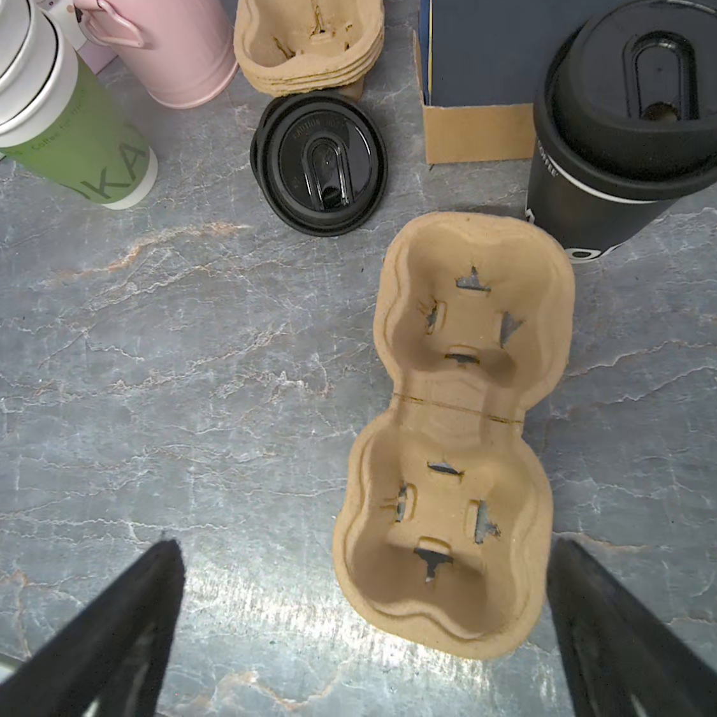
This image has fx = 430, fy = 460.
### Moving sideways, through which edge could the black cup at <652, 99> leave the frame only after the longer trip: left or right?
left

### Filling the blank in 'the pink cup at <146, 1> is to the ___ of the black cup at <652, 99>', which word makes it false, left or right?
right

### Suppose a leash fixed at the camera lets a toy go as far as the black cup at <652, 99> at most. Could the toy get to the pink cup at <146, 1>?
no

